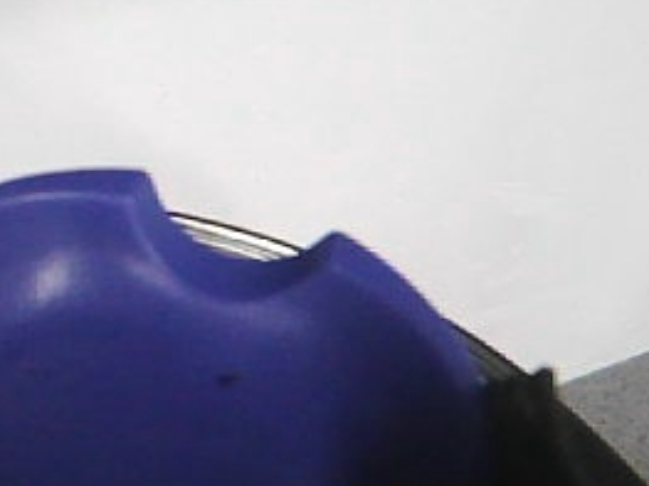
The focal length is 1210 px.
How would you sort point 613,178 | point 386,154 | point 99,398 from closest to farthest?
1. point 99,398
2. point 386,154
3. point 613,178

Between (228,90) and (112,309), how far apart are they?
0.273 meters

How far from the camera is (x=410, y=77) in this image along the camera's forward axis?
0.437m

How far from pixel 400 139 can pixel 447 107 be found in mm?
22

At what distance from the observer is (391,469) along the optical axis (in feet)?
0.391

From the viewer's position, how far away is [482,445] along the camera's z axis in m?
0.114

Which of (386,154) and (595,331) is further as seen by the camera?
(595,331)

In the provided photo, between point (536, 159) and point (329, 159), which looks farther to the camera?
point (536, 159)

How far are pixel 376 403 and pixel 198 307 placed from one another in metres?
0.021

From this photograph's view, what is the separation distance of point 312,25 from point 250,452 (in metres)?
0.295

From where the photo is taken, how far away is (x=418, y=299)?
0.434 feet

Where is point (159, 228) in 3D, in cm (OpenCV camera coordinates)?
(-1.8, -0.2, 13.3)

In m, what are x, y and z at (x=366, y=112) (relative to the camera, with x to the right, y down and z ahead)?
(0.015, -0.046, 0.433)

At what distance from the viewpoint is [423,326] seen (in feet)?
0.421

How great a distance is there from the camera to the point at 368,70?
1.392ft

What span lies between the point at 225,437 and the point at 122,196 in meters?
0.029

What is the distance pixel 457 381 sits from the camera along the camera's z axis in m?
0.123

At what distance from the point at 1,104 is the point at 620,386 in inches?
13.63

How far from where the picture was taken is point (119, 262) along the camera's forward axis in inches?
5.15

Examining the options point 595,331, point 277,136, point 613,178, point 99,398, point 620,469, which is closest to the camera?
point 620,469

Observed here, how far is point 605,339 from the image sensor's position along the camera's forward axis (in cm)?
58.7

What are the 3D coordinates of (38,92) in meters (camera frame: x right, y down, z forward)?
(-0.086, -0.045, 0.356)

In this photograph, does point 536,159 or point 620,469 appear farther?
point 536,159
